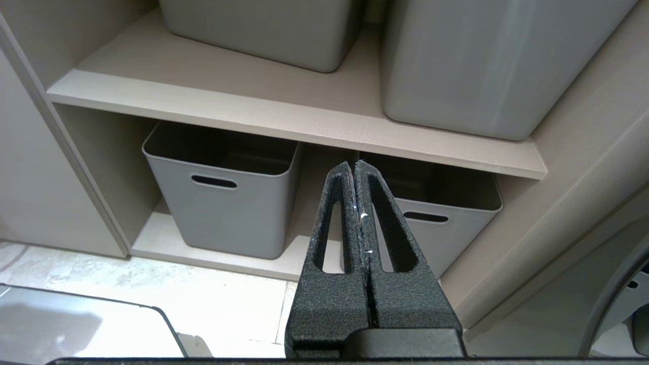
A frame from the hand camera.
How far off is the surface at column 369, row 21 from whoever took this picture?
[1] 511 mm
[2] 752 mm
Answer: 2
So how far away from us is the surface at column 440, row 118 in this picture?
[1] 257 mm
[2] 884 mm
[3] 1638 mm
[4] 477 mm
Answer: 4
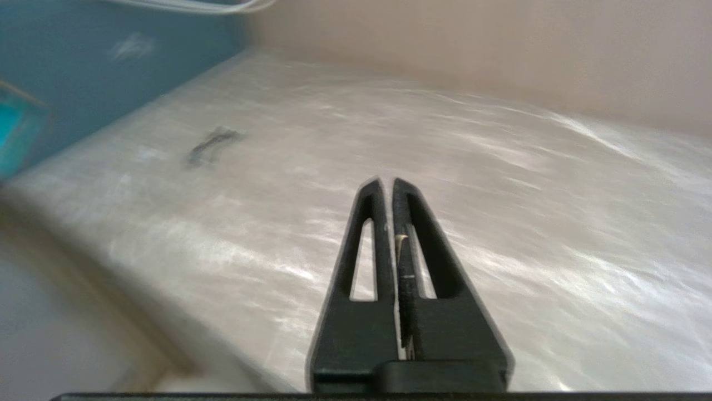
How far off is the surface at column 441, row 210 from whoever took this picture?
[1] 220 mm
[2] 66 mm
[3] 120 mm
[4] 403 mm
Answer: 4
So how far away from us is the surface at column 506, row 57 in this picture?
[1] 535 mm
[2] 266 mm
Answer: 1
